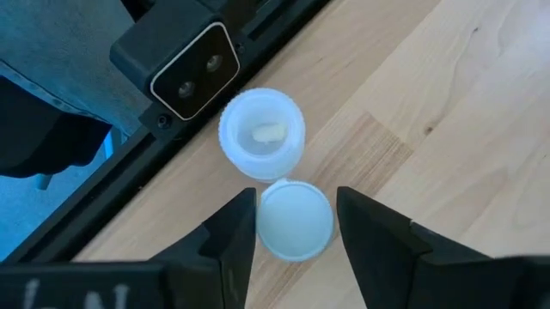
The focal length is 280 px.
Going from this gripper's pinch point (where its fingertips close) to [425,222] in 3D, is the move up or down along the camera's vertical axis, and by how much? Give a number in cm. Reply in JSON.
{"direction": "down", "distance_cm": 2.0}

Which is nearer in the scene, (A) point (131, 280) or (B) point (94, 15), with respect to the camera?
(A) point (131, 280)

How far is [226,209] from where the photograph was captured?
8.3 centimetres

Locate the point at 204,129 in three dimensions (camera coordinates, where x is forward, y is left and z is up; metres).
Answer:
(0.167, 0.043, 0.014)

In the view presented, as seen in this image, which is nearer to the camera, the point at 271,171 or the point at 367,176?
the point at 271,171

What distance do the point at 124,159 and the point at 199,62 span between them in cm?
7.8

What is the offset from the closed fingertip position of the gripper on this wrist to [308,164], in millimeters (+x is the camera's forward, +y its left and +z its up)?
(50, -8, 11)

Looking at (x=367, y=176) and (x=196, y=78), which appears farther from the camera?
(x=367, y=176)

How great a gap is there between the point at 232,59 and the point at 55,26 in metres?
0.48

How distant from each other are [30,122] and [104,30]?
0.18m

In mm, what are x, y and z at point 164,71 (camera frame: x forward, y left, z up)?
(114, 45, 33)

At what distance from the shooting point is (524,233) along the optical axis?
0.15 meters

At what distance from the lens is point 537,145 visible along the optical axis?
0.501 feet

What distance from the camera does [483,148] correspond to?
154 mm

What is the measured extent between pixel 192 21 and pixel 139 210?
0.358 ft

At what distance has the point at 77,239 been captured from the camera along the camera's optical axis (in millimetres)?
158

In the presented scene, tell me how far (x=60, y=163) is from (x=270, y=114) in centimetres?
52.0

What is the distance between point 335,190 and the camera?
0.15 metres

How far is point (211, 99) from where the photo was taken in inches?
6.01

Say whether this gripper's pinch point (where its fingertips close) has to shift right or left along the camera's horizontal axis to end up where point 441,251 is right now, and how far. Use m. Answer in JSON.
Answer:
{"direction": "right", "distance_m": 0.026}

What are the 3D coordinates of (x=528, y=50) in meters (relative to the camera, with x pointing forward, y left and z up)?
(0.162, -0.148, 0.060)

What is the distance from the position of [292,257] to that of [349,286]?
0.07 meters

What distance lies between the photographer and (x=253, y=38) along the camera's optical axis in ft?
0.56

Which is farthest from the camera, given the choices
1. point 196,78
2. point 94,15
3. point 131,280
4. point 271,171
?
point 94,15

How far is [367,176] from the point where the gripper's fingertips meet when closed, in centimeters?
6.2

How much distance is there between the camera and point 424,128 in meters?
0.16

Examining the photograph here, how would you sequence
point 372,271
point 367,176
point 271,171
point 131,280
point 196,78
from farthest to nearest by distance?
point 367,176 > point 196,78 > point 271,171 > point 372,271 > point 131,280
